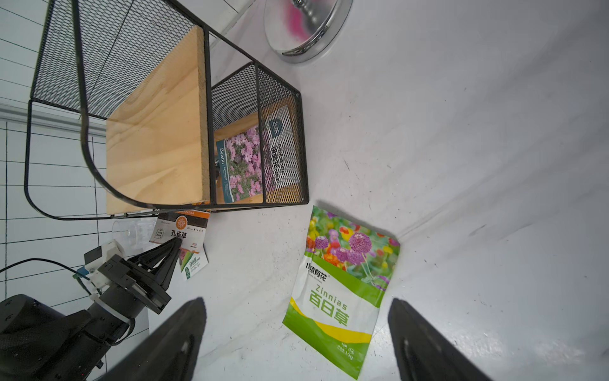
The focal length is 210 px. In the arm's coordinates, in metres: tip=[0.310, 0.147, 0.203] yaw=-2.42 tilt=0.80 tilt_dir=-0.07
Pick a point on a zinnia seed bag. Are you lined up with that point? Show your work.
Zinnia seed bag: pixel (345, 270)
Going straight down, the gripper lands at: (393, 248)
Offset right in the image ≈ -0.058 m
Offset up in the image ≈ -0.033 m
Image right, in the arm's axes = (cos(yaw), sin(yaw)) = (cos(-2.42), sin(-2.42)) = (-0.751, -0.661)
Image up, in the arm's axes = (-sin(yaw), cos(yaw)) = (0.661, -0.751)
Move = offset right × image right + offset up × image up = -0.058 × (-0.751, -0.661) + (-0.033) × (0.661, -0.751) = (0.022, 0.063) m
Target = tip + move = (0.310, 0.147) + (0.022, 0.063) = (0.332, 0.210) m
Distance to move = √(0.022² + 0.063²) = 0.067 m
Lined up (within 0.02 m)? 0.067 ≥ 0.02, so no
